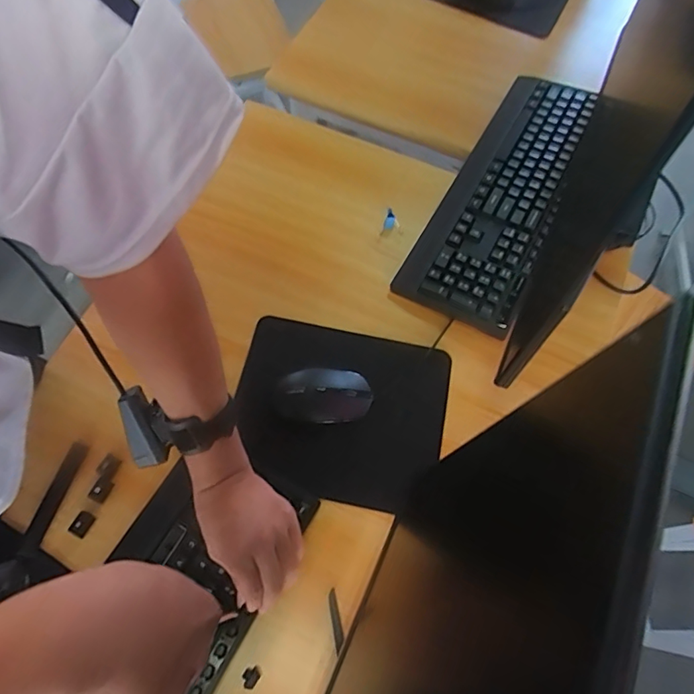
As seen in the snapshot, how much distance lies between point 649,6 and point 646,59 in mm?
101

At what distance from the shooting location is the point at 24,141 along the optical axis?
24.1 centimetres

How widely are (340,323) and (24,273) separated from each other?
13.96 inches

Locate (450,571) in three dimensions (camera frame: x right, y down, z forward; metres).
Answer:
(0.104, 0.224, 0.500)

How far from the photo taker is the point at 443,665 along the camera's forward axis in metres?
0.466

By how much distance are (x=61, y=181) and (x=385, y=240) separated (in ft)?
1.449

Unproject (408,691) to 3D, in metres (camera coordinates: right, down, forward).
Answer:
(0.056, 0.317, 0.461)

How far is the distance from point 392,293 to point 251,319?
0.583ft

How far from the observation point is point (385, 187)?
699mm

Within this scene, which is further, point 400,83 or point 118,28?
point 400,83

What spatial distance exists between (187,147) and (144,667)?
0.300m

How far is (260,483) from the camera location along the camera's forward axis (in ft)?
1.565

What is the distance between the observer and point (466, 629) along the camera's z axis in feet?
1.559

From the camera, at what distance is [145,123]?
285 mm

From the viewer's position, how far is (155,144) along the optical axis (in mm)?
295

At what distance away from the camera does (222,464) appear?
461 mm

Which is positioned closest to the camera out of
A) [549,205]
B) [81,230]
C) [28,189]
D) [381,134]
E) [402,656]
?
[28,189]

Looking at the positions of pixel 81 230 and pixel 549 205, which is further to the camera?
pixel 549 205

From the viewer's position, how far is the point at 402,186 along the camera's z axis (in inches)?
27.36

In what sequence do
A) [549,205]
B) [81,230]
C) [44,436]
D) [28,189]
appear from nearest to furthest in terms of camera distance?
[28,189] → [81,230] → [44,436] → [549,205]

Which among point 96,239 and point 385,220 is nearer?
point 96,239

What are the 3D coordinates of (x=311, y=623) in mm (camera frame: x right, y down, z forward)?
(-34, 267, 483)

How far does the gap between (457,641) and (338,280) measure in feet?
1.367
